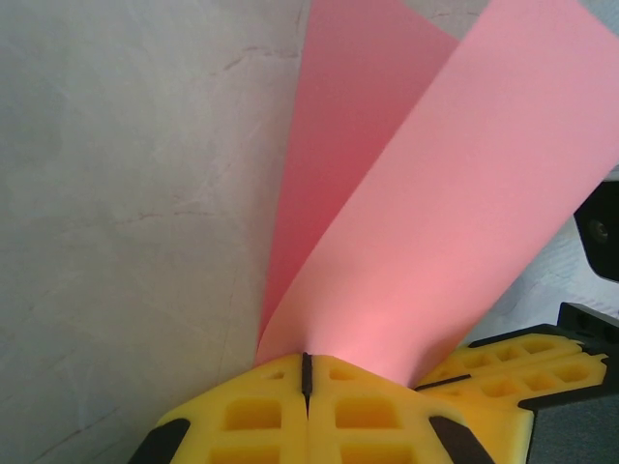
Guess how far the point at column 579, row 373 is from the lens. Measure in cm.
Answer:
about 12.3 centimetres
how far between the point at column 104, row 446 and the point at column 126, row 433
Measure in cm.
Answer:
about 0.4 centimetres
Estimate the distance that separates the point at column 284, row 365 and the point at column 161, row 334. Measure in cm.
Answer:
about 2.9 centimetres
Distance of the point at column 297, row 92 relative to the point at column 579, row 373? Measure in cm.
Answer:
about 12.8 centimetres
camera to the point at column 126, row 433 distance pls
Measure in cm.
Answer:
about 6.7 centimetres
What's the z-distance of the point at column 350, row 30 from the camera? Measure in cm.
Answer:
about 7.6 centimetres
Work out how far the point at column 297, row 92 is from the camera's viewpoint. Measure in cm.
Answer:
about 7.2 centimetres
How far off is the point at column 161, row 334 from whoever took this picture? Measure in cm.
Answer:
about 6.6 centimetres
